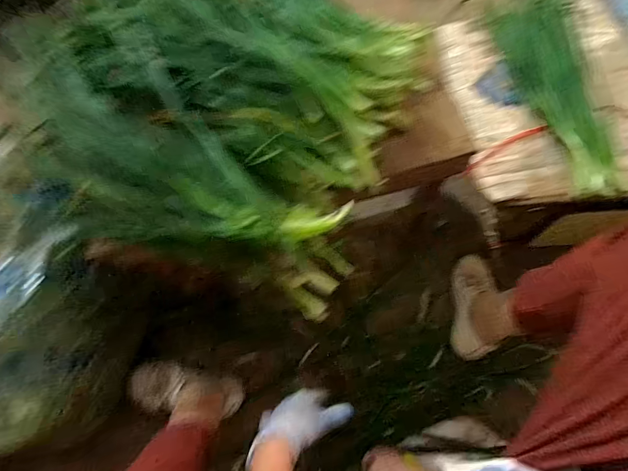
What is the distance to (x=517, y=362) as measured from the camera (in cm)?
70.3

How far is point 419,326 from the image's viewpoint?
0.798 m

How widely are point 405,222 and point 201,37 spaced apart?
60.2cm

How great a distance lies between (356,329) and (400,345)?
0.104 metres

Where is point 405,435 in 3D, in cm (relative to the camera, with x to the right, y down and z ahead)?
(18.9, 40.3, 71.8)

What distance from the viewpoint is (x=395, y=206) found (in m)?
0.864

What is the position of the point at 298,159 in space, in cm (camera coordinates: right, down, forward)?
(-1.8, -9.8, 44.2)

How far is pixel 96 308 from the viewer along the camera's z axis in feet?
2.188

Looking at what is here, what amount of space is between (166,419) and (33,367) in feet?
0.816

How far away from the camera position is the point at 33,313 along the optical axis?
0.553m

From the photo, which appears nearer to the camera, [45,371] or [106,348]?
[45,371]

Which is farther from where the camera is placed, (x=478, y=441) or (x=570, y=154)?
(x=478, y=441)

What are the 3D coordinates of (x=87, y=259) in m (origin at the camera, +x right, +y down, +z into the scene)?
(-0.393, 0.040, 0.642)

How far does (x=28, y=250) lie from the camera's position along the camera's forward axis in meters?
0.598

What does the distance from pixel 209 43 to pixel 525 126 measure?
0.561m

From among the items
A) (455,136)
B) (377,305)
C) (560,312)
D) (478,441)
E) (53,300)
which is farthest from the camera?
(377,305)

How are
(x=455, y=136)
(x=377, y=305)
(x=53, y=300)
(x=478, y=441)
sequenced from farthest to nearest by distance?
1. (x=377, y=305)
2. (x=478, y=441)
3. (x=53, y=300)
4. (x=455, y=136)

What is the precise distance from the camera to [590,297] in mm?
416

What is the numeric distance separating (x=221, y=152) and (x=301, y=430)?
359mm

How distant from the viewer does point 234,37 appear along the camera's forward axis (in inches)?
17.24

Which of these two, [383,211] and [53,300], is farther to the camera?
[383,211]

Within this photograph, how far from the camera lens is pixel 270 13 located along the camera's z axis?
0.421 meters

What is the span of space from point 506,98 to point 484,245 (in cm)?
36.4
